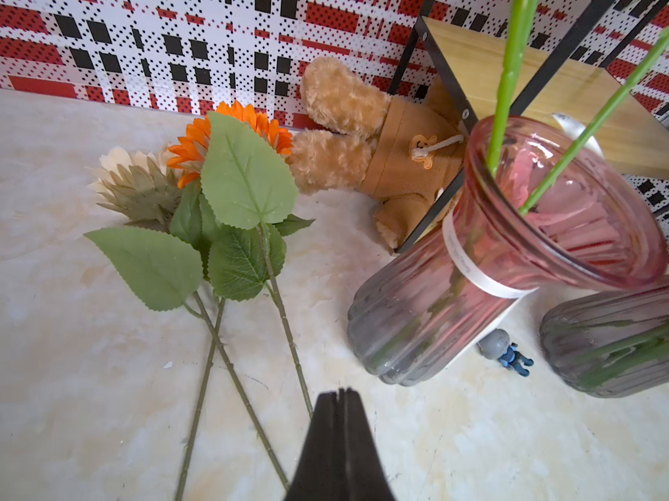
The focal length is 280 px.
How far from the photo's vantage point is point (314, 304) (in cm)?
30.2

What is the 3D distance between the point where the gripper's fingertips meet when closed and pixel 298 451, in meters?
0.177

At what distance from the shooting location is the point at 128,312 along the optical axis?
25.5 centimetres

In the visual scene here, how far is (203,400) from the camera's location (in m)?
0.236

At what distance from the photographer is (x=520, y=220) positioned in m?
0.111

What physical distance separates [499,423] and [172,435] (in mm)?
302

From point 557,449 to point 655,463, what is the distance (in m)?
0.127

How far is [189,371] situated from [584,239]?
296 mm

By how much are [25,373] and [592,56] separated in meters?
0.786

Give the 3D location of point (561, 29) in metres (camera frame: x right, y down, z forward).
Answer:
(0.331, -0.303, 0.405)

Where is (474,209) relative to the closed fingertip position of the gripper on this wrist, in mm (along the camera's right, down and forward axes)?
(64, -67, 34)

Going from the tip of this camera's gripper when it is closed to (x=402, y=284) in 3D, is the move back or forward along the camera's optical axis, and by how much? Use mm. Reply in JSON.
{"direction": "forward", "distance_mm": 111}

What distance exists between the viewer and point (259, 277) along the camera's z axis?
0.818 ft

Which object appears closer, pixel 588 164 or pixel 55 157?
pixel 588 164

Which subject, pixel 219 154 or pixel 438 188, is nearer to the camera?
pixel 219 154

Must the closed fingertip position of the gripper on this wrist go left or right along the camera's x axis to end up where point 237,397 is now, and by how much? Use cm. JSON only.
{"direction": "left", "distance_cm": 8.4}

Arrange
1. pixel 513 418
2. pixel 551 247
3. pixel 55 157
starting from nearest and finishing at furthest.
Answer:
pixel 551 247 < pixel 513 418 < pixel 55 157

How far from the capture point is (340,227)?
362 millimetres

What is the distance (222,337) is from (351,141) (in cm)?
23.0

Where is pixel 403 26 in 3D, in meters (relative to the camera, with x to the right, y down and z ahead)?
(0.094, -0.285, 0.378)

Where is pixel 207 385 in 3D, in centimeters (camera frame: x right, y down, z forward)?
(-10.8, 10.8, 24.2)

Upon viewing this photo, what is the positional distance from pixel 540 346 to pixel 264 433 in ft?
1.089

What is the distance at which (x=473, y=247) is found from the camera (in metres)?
0.144

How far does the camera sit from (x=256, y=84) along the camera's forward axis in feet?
1.373

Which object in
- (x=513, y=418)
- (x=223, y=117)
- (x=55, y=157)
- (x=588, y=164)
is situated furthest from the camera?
(x=55, y=157)

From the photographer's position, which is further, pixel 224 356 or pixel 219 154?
pixel 224 356

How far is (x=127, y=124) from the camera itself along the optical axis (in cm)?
35.9
